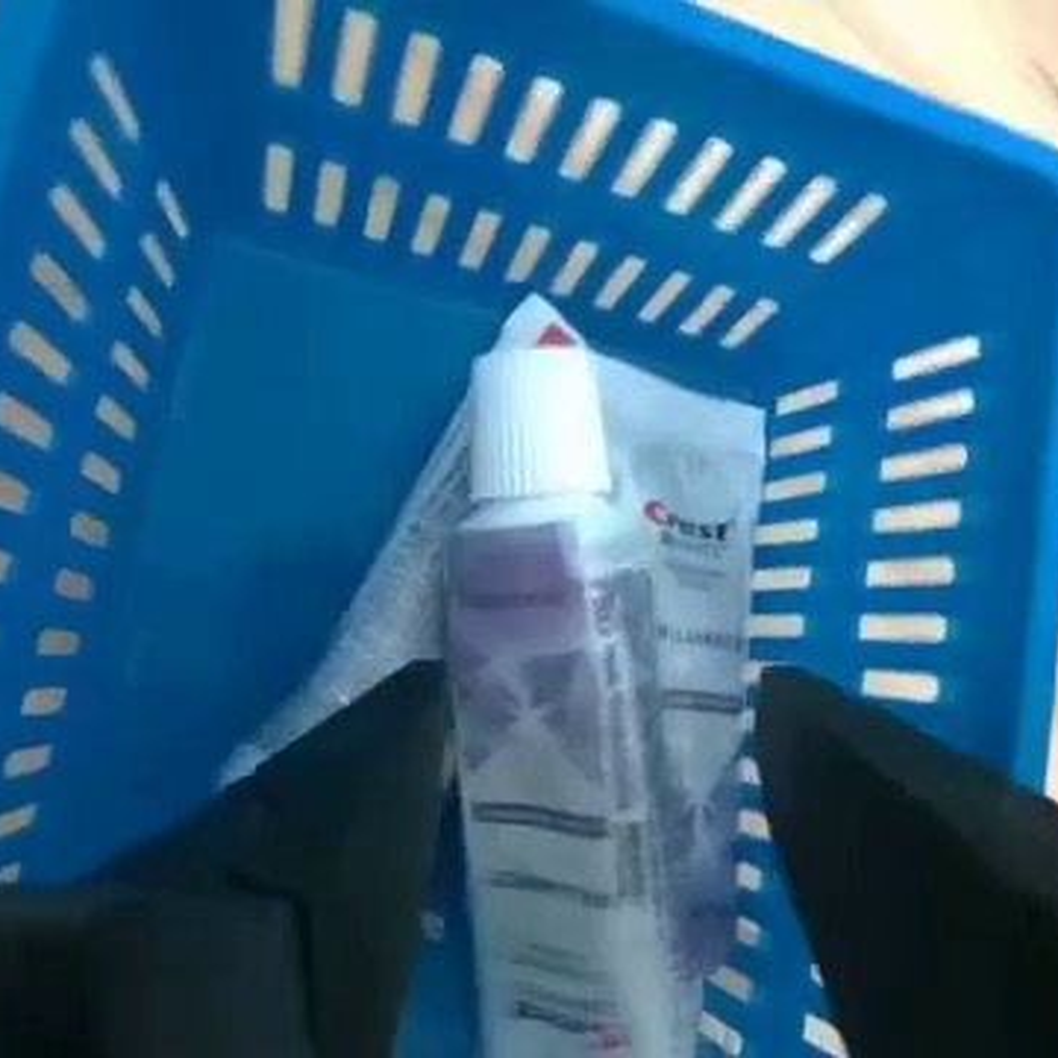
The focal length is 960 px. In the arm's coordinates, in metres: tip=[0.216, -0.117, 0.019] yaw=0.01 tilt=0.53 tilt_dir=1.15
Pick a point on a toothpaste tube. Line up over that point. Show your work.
Toothpaste tube: at (553, 739)
Spot straight below the gripper: (590, 694)
Gap right in the image ≈ -0.003 m
Gap up in the image ≈ -0.006 m
Image right, in the arm's axes = (cos(yaw), sin(yaw)) = (cos(0.01), sin(0.01)) = (1.000, 0.010)
Image up, in the arm's axes = (-sin(yaw), cos(yaw)) = (-0.010, 1.000)
Move = gap right * image right + gap up * image up = -0.003 * (1.000, 0.010) + (-0.006) * (-0.010, 1.000) = (-0.003, -0.006) m
Target = tip + move = (0.216, -0.117) + (-0.003, -0.006) = (0.213, -0.123) m
Distance to move = sqrt((-0.003)^2 + (-0.006)^2) = 0.007 m
Lined up already (within 0.02 m)? 0.007 < 0.02, so yes
